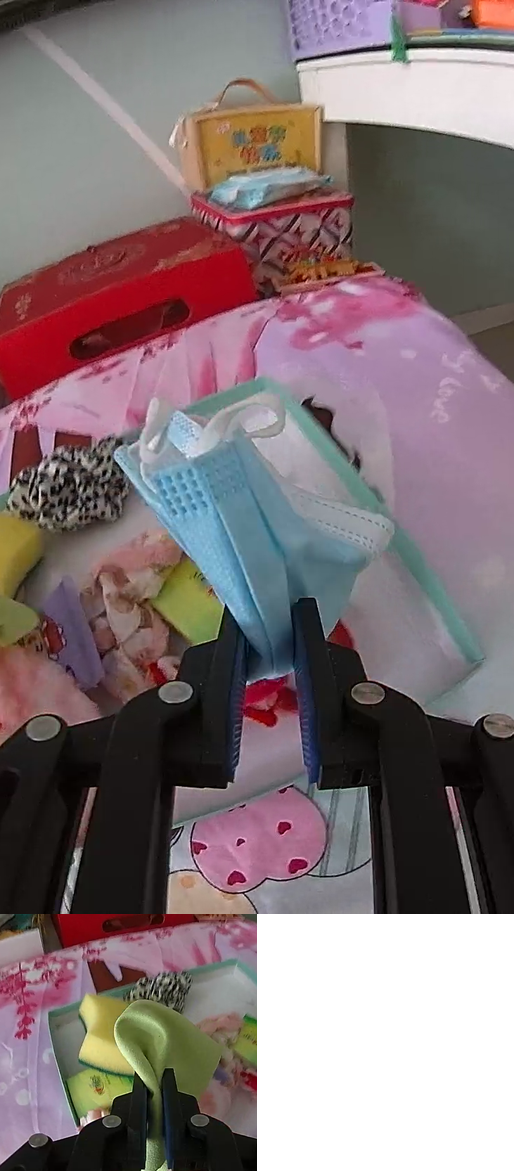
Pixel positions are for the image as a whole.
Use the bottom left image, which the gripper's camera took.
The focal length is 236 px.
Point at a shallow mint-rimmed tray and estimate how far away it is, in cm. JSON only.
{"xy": [243, 967], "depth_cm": 34.1}
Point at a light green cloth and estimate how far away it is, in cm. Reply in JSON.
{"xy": [163, 1039], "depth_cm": 11.6}
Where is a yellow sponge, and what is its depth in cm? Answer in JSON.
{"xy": [98, 1036], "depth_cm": 17.6}
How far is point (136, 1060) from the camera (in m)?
0.109
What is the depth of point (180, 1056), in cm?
11.8
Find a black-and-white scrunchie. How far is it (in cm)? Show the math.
Position in the image: (161, 988)
Edges: (134, 983), (188, 993)
Size in pixels = √((188 - 134)² + (993 - 983)²) = 55 px
Real size ≈ 6.6 cm
Depth = focal length × real size / size in pixels = 236 × 6.6 / 55 = 28.3 cm
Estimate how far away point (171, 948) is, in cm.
39.8
